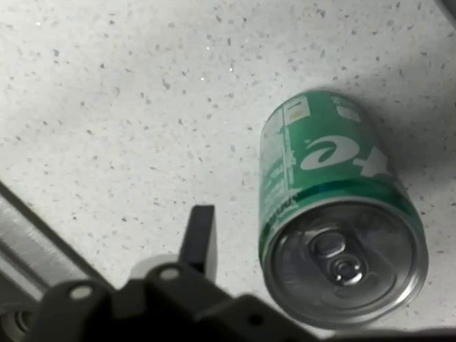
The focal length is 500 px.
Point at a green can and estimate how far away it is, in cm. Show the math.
Location: (338, 199)
Edges: (258, 246), (396, 177)
Span in pixels = sqrt((396 - 258)^2 + (246 - 177)^2) = 154 px
True span ≈ 5.2 cm
Depth = focal length * true span / span in pixels = 500 * 5.2 / 154 = 16.9 cm
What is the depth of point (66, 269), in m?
0.293
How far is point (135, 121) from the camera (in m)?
0.251
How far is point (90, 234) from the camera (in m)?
0.282
